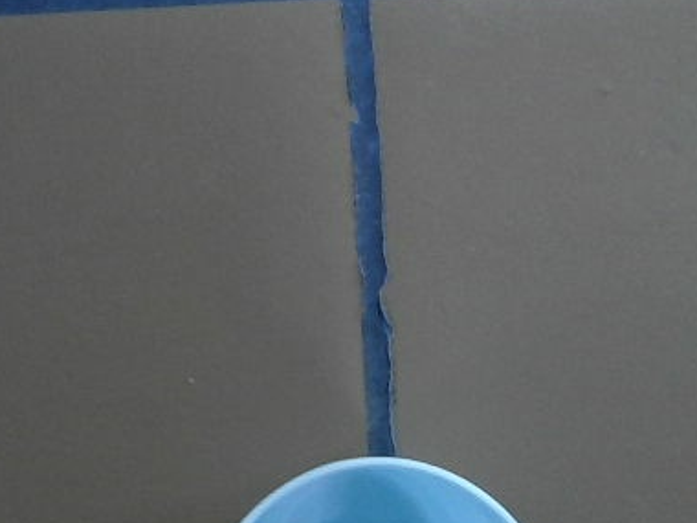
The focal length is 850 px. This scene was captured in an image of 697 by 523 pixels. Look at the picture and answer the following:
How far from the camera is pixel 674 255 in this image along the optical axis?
0.278 m

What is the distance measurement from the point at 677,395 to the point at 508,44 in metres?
0.124

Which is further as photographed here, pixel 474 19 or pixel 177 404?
pixel 474 19

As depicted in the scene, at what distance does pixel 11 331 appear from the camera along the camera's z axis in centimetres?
26.0

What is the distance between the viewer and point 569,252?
0.275 meters

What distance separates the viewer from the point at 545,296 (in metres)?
0.273

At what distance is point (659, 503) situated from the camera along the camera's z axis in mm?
268

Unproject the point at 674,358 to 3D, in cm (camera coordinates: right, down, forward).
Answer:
(10.3, 3.1, 27.4)

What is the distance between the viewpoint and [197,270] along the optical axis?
0.266 m

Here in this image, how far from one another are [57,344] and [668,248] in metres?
0.196

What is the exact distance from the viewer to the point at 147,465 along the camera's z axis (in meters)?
0.258

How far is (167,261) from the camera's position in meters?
0.266

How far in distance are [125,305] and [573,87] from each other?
16.0 centimetres

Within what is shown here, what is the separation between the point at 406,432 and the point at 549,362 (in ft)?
0.165

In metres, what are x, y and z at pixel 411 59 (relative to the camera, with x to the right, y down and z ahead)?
(0.020, -0.066, 0.279)

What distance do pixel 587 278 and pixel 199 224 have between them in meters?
0.125

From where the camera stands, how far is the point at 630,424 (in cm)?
27.0

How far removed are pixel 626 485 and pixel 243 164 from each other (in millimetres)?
157

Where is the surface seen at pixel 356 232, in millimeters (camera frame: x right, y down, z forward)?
(3, -9, 271)
